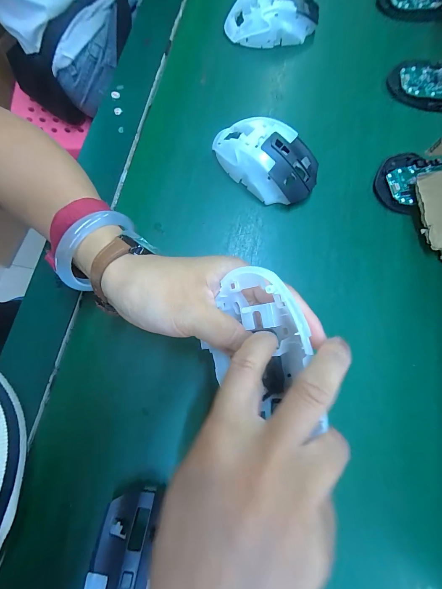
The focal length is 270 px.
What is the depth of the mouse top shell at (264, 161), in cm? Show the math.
Edge pixels: (217, 161), (317, 161)
Physical size ≈ 10.3 cm
Size in pixels = 317 − 217 = 100 px
Distance = focal length × physical size ÷ size in pixels = 270 × 10.3 ÷ 100 = 27.8 cm
